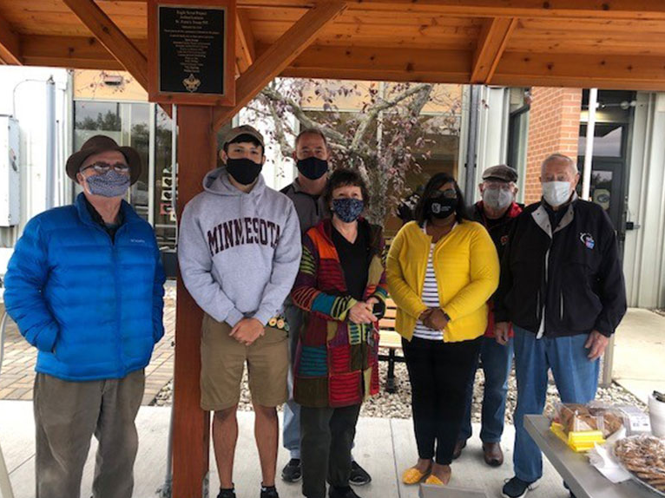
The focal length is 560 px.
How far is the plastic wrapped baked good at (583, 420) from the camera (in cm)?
194.8
